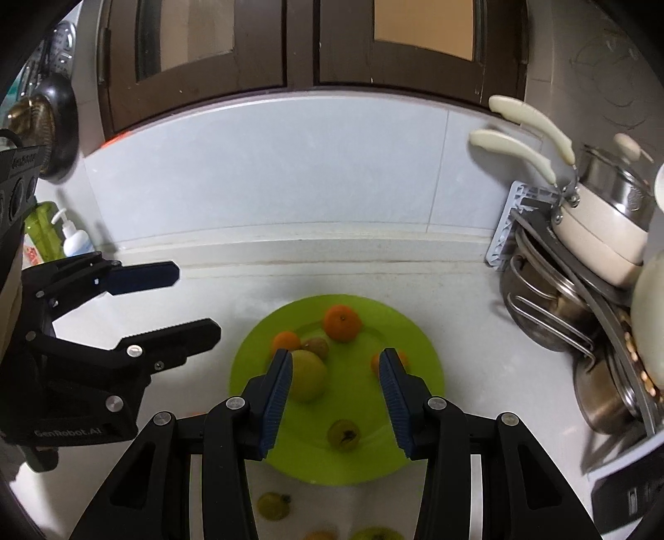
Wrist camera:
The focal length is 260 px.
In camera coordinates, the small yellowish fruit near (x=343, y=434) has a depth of 189 mm.
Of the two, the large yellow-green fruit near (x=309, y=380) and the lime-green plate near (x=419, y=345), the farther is the lime-green plate.
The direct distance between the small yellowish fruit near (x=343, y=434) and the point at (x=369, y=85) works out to 427 mm.
